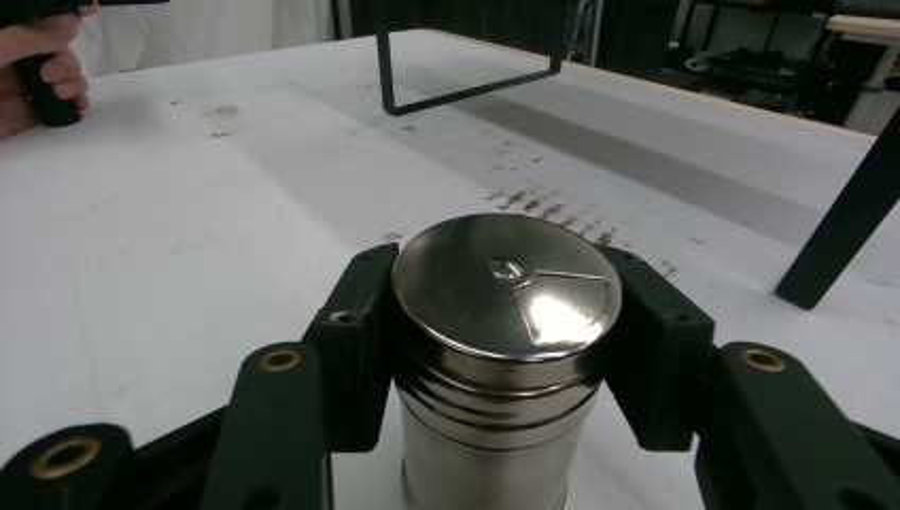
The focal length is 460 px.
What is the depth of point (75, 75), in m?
0.331
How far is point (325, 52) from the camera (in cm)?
53.7
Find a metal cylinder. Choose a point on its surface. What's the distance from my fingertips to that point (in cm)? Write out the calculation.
Where the fingertips would meet: at (486, 280), depth ≈ 11.2 cm
Metal cylinder: at (508, 287), depth ≈ 7.7 cm
Ahead = object depth - fingertip depth = 7.7 - 11.2 = -3.5 cm
Right of the fingertips ≈ 0.1 cm
Down from the fingertips ≈ -0.1 cm
Distance = √(ahead² + right² + down²) = √((-3.5)² + 0.1² + (-0.1)²) = 3.5 cm
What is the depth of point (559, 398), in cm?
7.0
